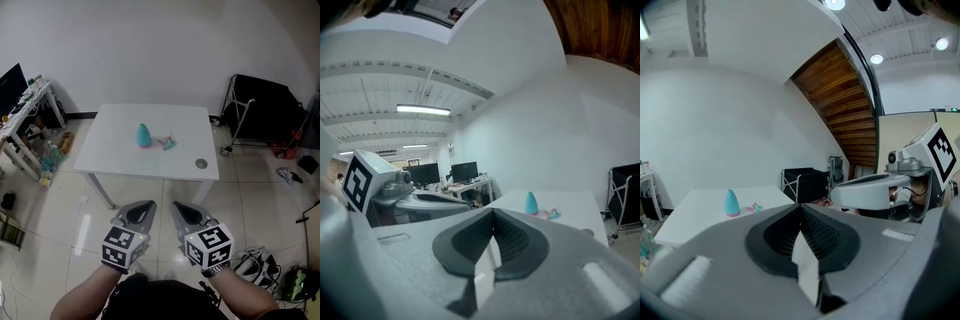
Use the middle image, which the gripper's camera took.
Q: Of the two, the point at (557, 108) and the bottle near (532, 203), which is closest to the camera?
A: bottle near (532, 203)
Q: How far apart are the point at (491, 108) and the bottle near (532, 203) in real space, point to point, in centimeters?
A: 220
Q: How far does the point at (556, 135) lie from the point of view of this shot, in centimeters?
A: 111
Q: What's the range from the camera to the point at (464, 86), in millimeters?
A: 1780
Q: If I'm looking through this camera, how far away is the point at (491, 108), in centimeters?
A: 208
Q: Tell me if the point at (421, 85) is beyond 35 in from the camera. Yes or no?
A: Yes.
